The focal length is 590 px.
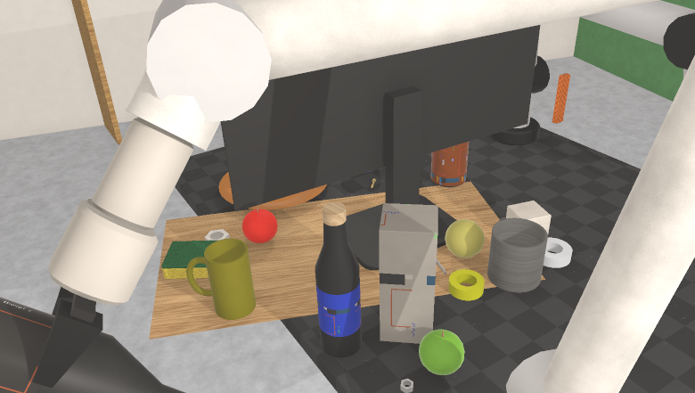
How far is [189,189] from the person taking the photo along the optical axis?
1269 mm

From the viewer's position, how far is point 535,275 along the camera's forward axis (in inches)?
36.76

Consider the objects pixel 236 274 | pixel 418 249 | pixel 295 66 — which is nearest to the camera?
pixel 295 66

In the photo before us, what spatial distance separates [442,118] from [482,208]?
228mm

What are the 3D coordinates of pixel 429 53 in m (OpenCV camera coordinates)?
(0.132, -0.231, 0.955)

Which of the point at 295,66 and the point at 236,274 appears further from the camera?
the point at 236,274

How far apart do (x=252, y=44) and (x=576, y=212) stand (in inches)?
35.63

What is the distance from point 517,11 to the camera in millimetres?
390

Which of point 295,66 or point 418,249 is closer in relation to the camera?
point 295,66

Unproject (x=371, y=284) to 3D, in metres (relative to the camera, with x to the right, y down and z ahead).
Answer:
(0.039, 0.145, 0.971)

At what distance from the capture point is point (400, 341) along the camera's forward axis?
85.6 centimetres

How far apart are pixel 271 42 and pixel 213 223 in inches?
31.18

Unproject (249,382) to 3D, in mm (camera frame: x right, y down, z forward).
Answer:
(-327, 625, 1968)

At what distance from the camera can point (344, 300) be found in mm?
783

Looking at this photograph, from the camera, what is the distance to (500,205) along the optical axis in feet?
3.835

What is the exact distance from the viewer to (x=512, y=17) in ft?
1.293

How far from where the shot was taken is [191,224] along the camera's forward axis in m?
1.149

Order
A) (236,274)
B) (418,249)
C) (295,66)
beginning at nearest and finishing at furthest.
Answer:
(295,66) → (418,249) → (236,274)

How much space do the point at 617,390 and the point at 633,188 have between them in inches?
7.66

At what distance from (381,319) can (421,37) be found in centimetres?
51.9

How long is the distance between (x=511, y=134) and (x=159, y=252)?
5.904 ft

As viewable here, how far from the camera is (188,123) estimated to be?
1.344 feet
